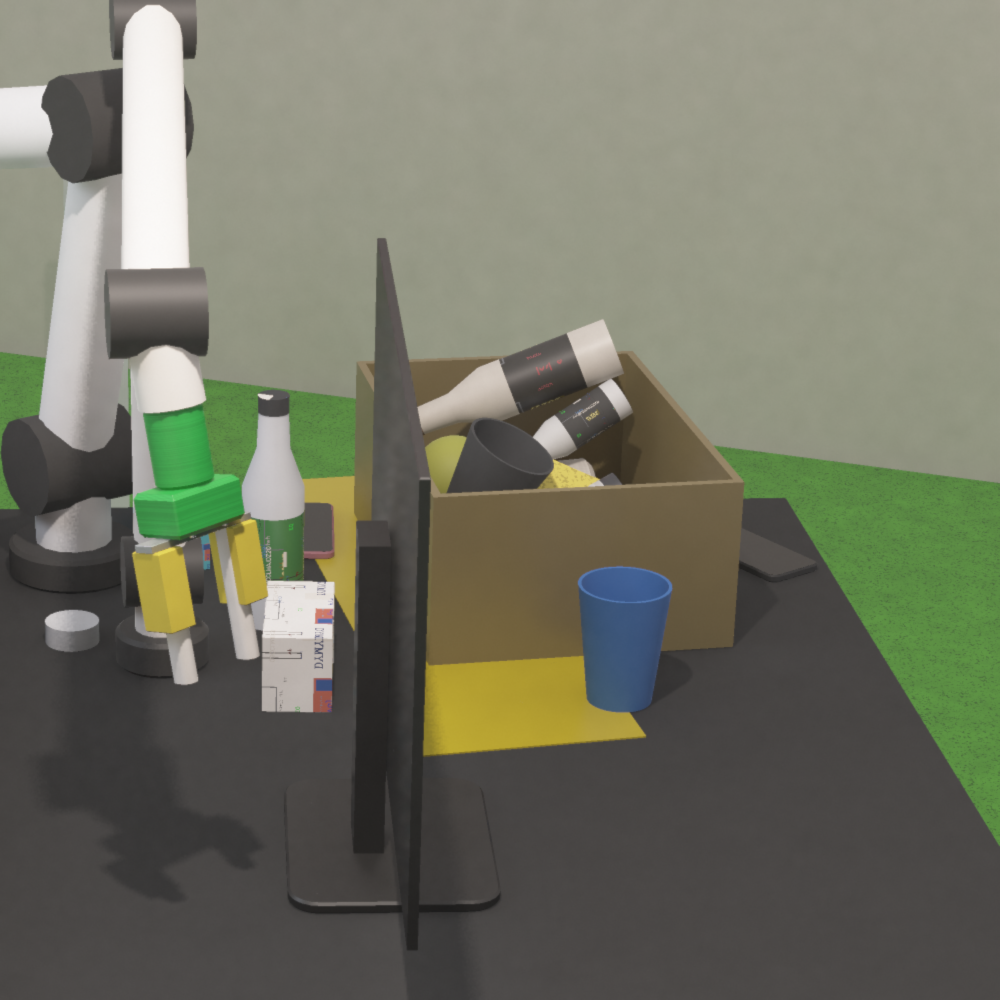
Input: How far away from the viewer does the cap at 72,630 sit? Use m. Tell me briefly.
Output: Roughly 2.73 m.
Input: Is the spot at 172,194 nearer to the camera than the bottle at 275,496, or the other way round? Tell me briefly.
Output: The nearer one is the spot at 172,194.
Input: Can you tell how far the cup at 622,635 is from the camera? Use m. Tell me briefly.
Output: Around 2.61 m.
